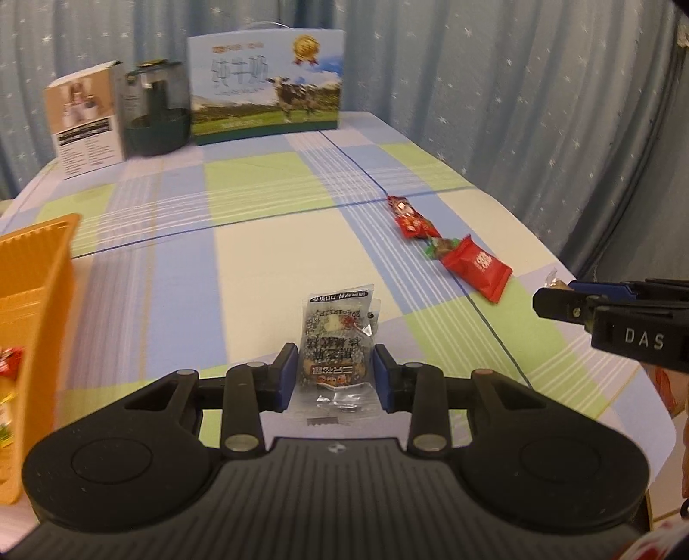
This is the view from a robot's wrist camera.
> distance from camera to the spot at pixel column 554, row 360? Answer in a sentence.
Its depth is about 237 millimetres.
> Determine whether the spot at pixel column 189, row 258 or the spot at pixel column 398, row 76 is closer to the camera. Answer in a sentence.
The spot at pixel column 189, row 258 is in front.
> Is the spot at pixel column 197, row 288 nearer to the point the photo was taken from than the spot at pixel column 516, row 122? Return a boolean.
true
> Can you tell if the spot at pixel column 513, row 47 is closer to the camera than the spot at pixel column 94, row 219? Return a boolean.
false
